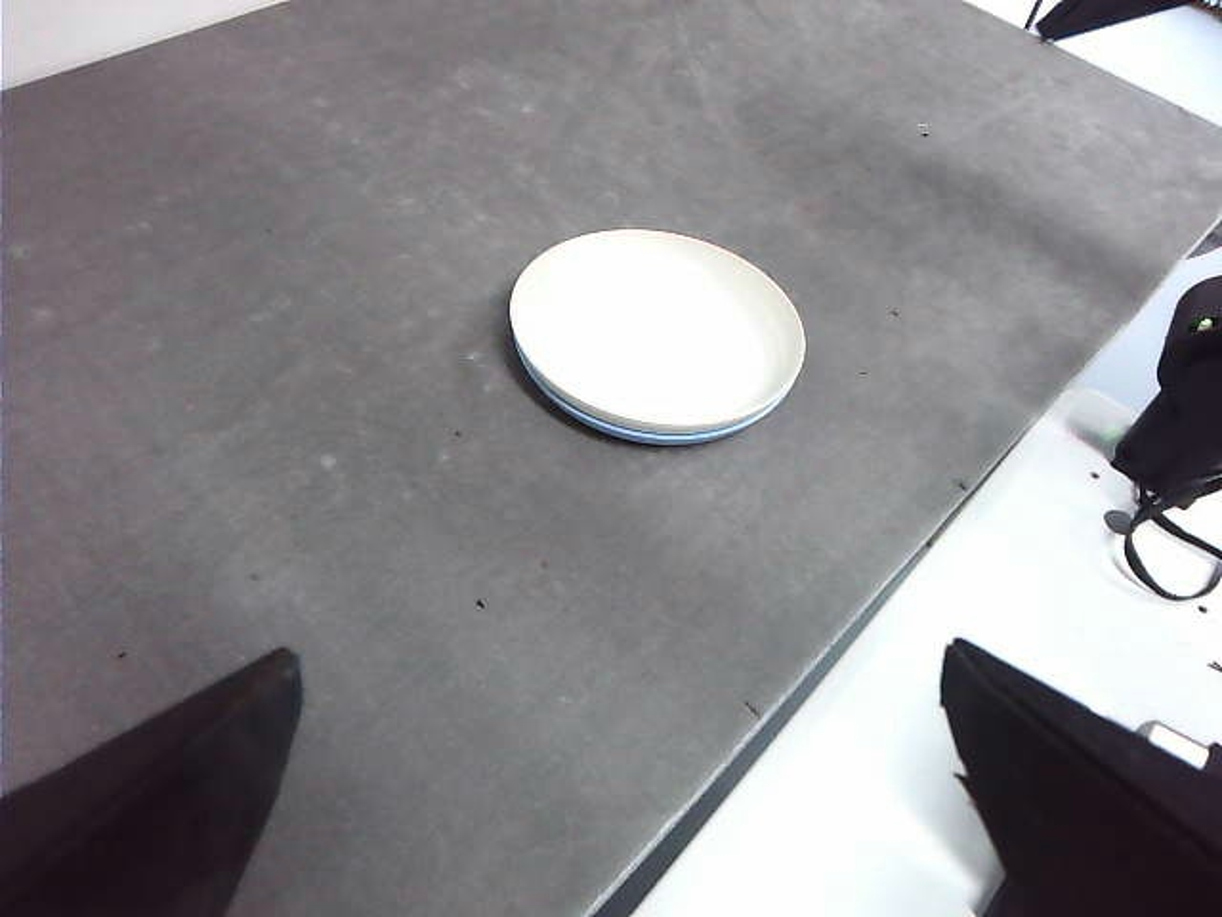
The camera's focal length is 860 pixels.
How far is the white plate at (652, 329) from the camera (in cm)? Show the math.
True span ≈ 20.2 cm
Edges: (511, 296), (799, 367)
Span in pixels = √((799 − 511)² + (367 − 296)²) = 297 px
Distance from the camera = focal length × true span ÷ span in pixels = 860 × 20.2 ÷ 297 = 58.5 cm
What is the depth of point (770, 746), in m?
0.459
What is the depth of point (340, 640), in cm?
46.3
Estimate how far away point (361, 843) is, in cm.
40.6
